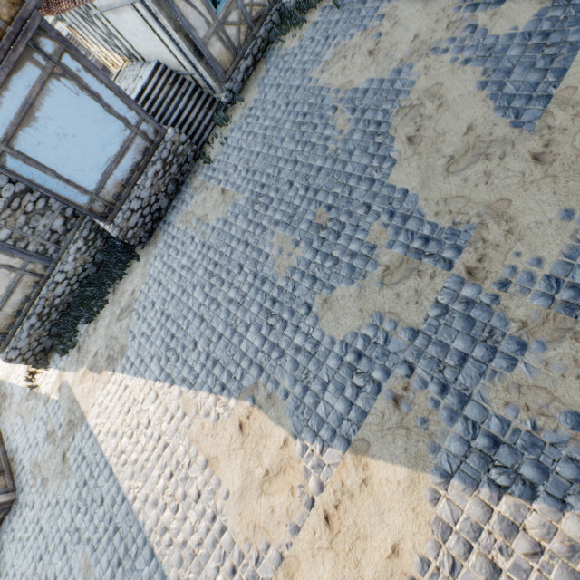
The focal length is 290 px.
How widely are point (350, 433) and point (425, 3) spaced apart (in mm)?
8827

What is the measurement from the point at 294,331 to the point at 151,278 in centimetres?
476

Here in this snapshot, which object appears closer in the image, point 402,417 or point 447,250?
point 402,417

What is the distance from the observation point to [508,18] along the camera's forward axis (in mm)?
5242

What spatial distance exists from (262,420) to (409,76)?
288 inches

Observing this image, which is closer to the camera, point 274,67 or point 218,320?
point 218,320

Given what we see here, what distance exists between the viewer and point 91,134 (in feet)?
22.2

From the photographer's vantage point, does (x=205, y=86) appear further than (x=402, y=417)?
Yes

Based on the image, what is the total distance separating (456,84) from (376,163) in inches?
76.1

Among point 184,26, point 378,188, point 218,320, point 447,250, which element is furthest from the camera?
point 184,26

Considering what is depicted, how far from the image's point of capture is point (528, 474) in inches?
135

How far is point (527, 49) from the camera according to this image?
4.91 m

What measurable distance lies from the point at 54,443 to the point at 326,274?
865cm

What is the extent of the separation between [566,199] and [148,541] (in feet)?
29.8

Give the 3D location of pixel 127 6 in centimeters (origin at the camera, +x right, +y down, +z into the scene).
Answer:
(-391, -680, 696)

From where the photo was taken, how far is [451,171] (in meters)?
4.91

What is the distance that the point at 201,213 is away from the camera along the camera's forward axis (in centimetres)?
777

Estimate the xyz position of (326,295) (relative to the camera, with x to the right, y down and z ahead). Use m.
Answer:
(0.67, 0.11, 5.32)

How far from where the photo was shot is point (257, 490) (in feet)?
16.0

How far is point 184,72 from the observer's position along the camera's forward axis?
830 cm

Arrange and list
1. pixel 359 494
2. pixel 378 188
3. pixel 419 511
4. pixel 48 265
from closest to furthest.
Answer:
1. pixel 419 511
2. pixel 359 494
3. pixel 378 188
4. pixel 48 265

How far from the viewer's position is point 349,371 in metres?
4.74

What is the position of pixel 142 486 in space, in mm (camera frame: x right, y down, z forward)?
(-3059, 4075, 6023)
